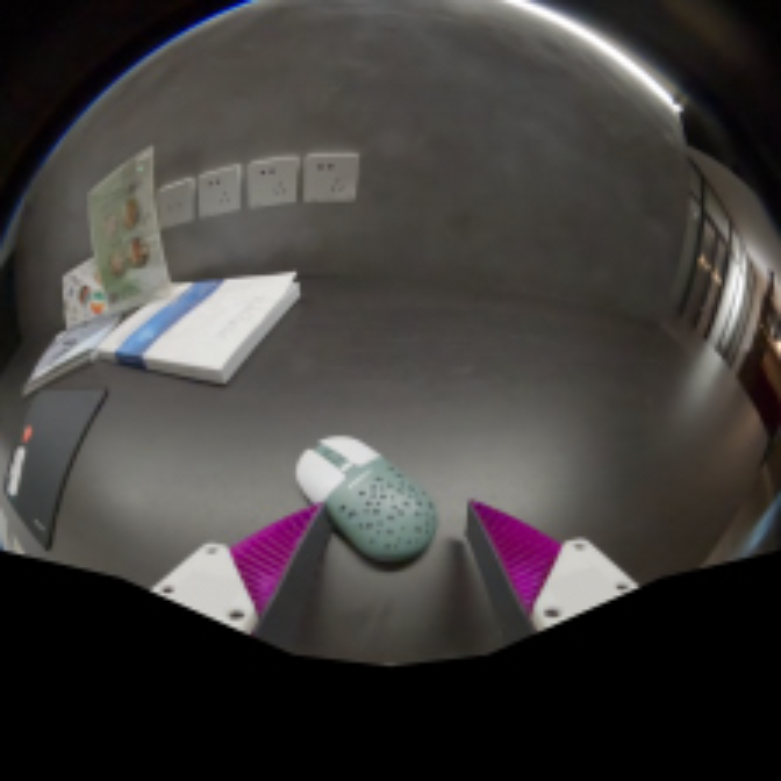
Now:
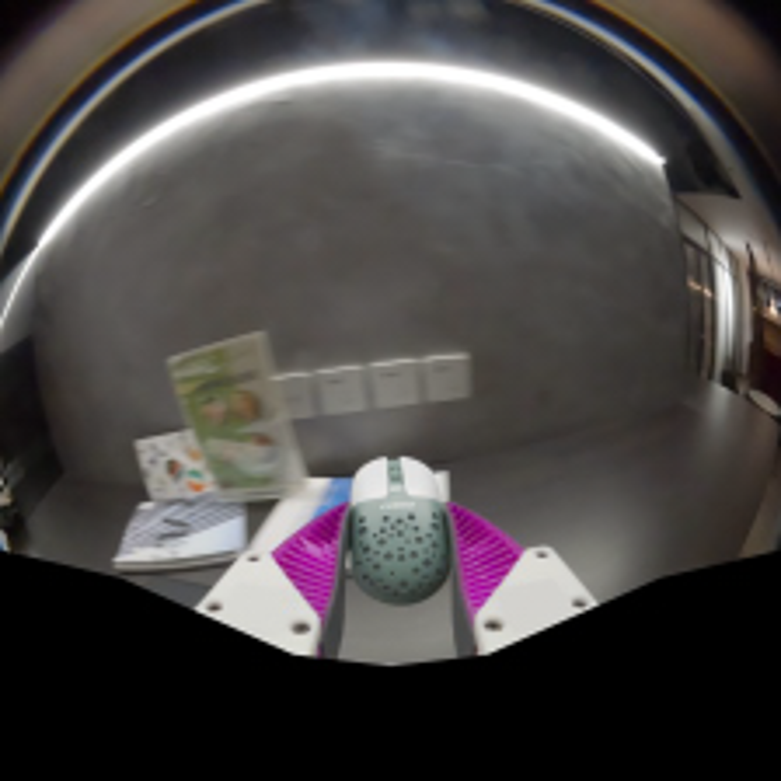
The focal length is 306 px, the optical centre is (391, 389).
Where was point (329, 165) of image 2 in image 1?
out of view
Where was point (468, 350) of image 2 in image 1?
[358, 150]
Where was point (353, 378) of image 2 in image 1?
[231, 178]
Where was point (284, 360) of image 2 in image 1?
[174, 171]
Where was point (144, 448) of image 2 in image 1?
[67, 280]
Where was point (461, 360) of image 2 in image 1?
[348, 160]
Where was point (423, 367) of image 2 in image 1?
[303, 165]
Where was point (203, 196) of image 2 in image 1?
out of view
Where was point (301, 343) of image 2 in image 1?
[191, 153]
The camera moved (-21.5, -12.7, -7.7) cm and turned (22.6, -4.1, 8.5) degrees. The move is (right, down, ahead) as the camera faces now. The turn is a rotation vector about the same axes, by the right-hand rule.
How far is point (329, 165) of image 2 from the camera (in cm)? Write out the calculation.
Same point in image 1: out of view, so can't triangulate
Depth by eye ≈ 45.0 cm
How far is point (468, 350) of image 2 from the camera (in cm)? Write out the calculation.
Same point in image 1: (358, 150)
Lens distortion: too large to triangulate
Depth by eye ≈ 58.2 cm
